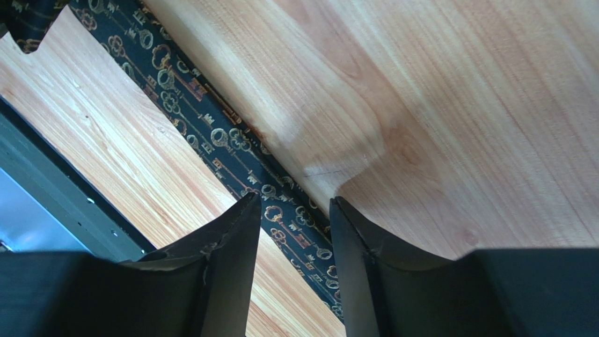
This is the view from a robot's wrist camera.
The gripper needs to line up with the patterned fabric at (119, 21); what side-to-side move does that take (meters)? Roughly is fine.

0.08 meters left, approximately.

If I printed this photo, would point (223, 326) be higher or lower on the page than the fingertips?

In the photo, point (223, 326) appears lower than the fingertips.

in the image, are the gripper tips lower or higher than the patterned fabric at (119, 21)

The gripper tips are lower in the image.

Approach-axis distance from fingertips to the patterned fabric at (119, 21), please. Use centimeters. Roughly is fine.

The patterned fabric at (119, 21) is 6 centimeters ahead.

